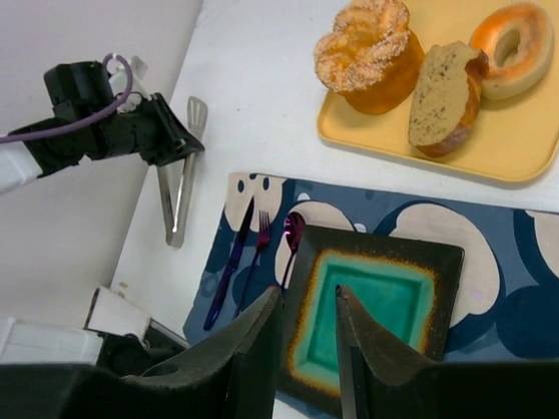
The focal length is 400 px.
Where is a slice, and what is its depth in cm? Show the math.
Position in the image: (446, 104)
Endpoints: (430, 157), (463, 43)
Span in the image = sqrt((463 - 430)^2 + (157 - 43)^2) = 119 px
Actual span: about 11.7 cm
Depth = focal length * actual span / span in the image = 400 * 11.7 / 119 = 39.3 cm
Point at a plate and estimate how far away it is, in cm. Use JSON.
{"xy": [404, 280], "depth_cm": 43.2}
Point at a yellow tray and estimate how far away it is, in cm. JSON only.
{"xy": [513, 144], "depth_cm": 40.4}
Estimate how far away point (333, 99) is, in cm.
55.3
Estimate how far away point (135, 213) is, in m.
0.79
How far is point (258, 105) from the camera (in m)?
0.65
